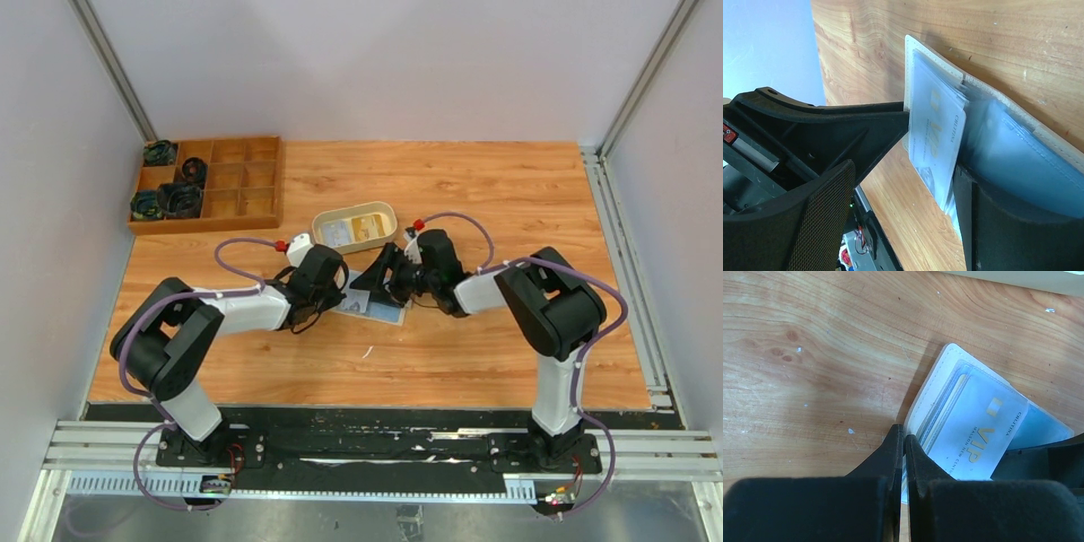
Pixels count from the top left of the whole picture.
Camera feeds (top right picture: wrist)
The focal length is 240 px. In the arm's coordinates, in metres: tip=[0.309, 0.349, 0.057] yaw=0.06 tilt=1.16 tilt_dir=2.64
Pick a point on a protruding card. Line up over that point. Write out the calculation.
Protruding card: at (936, 133)
Going straight down, the gripper lands at: (930, 159)
Gap right in the image ≈ 0.008 m
Gap up in the image ≈ 0.022 m
Image right, in the arm's axes = (cos(yaw), sin(yaw)) = (cos(0.06), sin(0.06)) = (0.998, 0.060)
Image up, in the arm's axes = (-sin(yaw), cos(yaw)) = (-0.060, 0.998)
Move = gap right × image right + gap up × image up = 0.008 × (0.998, 0.060) + 0.022 × (-0.060, 0.998) = (0.007, 0.022) m
New position = tip + move = (0.309, 0.349) + (0.007, 0.022) = (0.316, 0.371) m
Length of the move = √(0.007² + 0.022²) = 0.023 m
Lined up already (within 0.02 m)? 0.023 ≥ 0.02, so no
